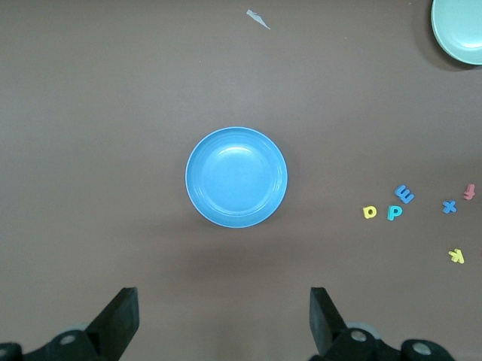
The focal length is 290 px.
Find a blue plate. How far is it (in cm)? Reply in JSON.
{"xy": [236, 172], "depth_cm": 58.0}
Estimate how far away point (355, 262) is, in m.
0.62
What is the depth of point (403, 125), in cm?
58.6
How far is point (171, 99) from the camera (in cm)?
56.6
